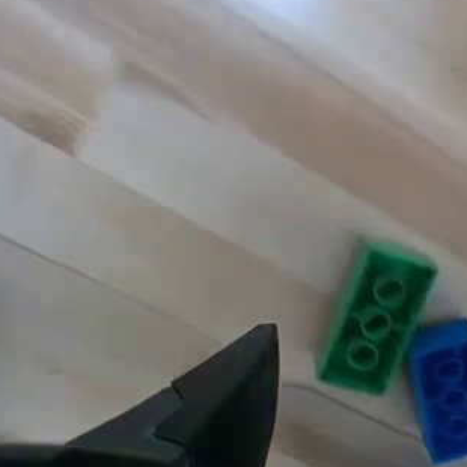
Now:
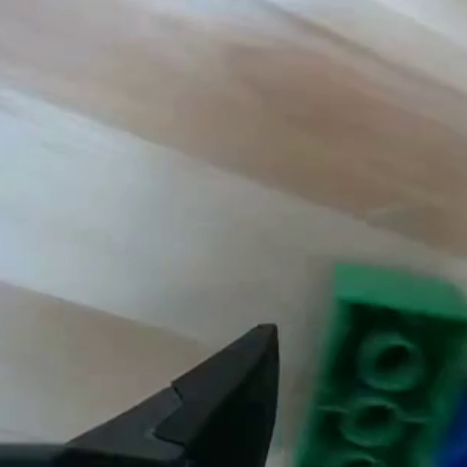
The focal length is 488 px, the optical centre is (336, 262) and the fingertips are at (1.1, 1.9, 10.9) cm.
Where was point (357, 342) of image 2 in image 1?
[373, 276]
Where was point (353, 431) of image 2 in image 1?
[365, 329]
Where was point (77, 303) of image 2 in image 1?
[197, 224]
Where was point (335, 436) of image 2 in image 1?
[353, 331]
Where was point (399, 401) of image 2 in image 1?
[391, 315]
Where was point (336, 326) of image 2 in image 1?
[364, 266]
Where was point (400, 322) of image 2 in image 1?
[398, 268]
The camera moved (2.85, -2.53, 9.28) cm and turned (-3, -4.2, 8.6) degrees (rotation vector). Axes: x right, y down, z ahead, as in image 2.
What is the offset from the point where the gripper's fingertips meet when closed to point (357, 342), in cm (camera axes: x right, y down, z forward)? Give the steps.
Same point in image 1: (373, 276)
Lens distortion: small
With the camera's turn undone = (373, 276) rotated by (3, 4.2, -8.6) degrees = (409, 242)
Parallax in y = 242 - 342 = -100 px
Pixels from centre = 242 - 262 = -20 px
Depth = (focal length * move down - pixels from centre * move ahead) / parallax = (488 * (-2.53) - (-20) * 9.28) / (-100) = (-1234.64 - (-185.6)) / (-100) = -1049.04 / (-100) = 10.5 cm
Right of the camera = (x - centre x) * depth / focal length = (357 - 336) * 10.5 / 488 = 0.5 cm
Down from the camera = (y - centre y) * depth / focal length = (342 - 262) * 10.5 / 488 = 1.7 cm
Offset = (right, down, depth) - fingertips = (0.5, 1.7, 10.5) - (1.1, 1.9, 10.9) = (-0.6, -0.2, -0.4) cm
Would closing now pinch that exact spot? yes
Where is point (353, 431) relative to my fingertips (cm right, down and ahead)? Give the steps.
Same point in image 1: (365, 329)
Lens distortion: small
With the camera's turn undone = (365, 329) rotated by (3, 4.2, -8.6) degrees = (409, 296)
Parallax in y = 296 - 431 = -135 px
Pixels from centre = 296 - 262 = 34 px
Depth = (focal length * move down - pixels from centre * move ahead) / parallax = (488 * (-2.53) - 34 * 9.28) / (-135) = (-1234.64 - 315.52) / (-135) = -1550.16 / (-135) = 11.5 cm
Right of the camera = (x - centre x) * depth / focal length = (353 - 336) * 11.5 / 488 = 0.4 cm
Down from the camera = (y - centre y) * depth / focal length = (431 - 262) * 11.5 / 488 = 4.0 cm
Offset = (right, down, depth) - fingertips = (0.4, 4.0, 11.5) - (1.1, 1.9, 10.9) = (-0.7, 2.1, 0.6) cm
Would closing now pinch that exact spot? no
